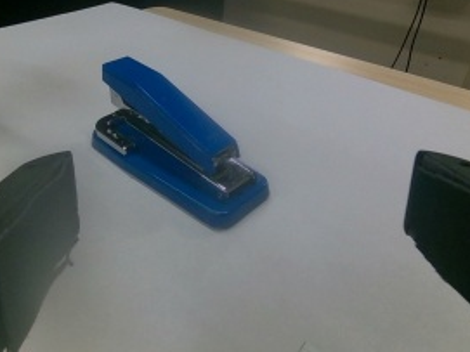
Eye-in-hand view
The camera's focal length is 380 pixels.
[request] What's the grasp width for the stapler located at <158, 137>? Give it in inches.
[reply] About 2.4 in.
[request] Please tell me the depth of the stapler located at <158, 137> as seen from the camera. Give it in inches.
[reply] About 9.6 in.
